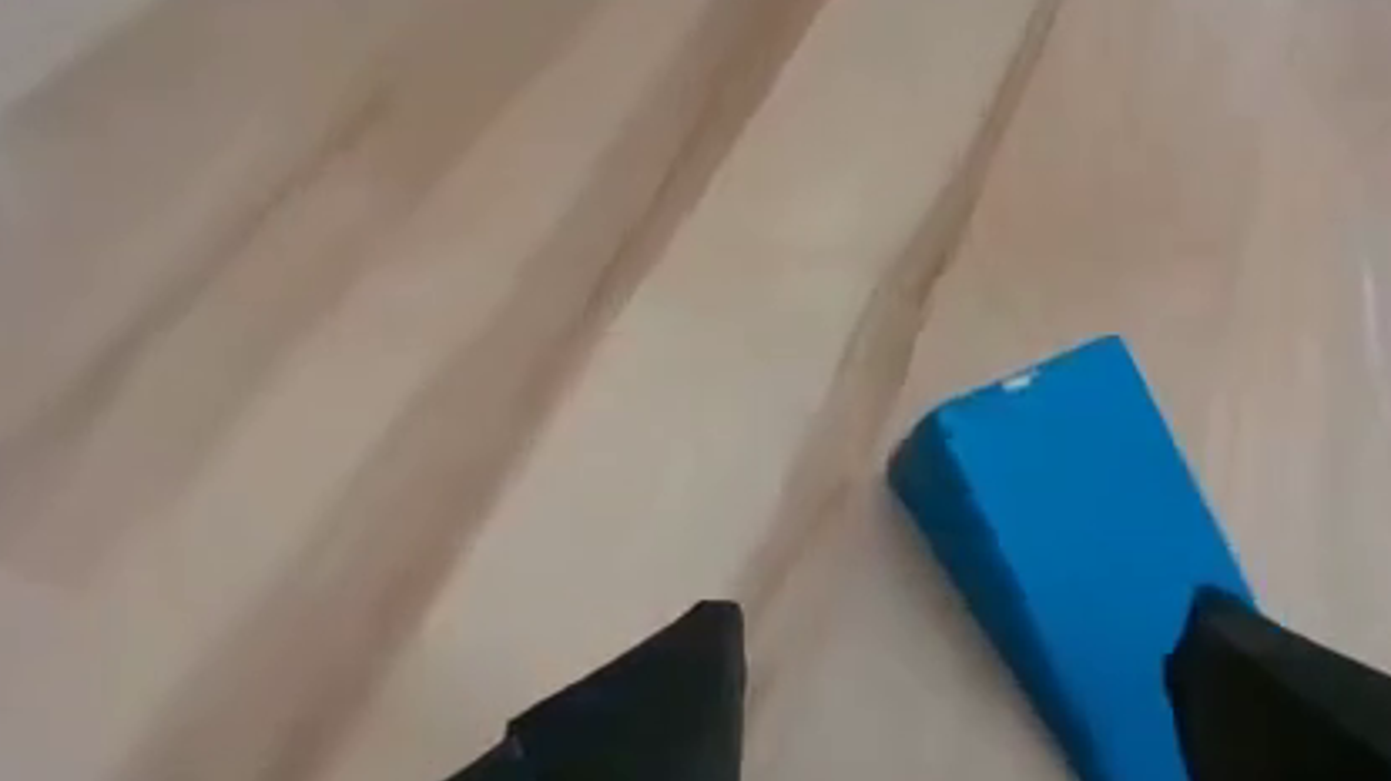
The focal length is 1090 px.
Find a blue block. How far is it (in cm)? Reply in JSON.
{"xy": [1040, 481], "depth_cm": 13.1}
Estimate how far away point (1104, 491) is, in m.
0.132
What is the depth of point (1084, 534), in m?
0.130
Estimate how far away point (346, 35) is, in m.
0.227
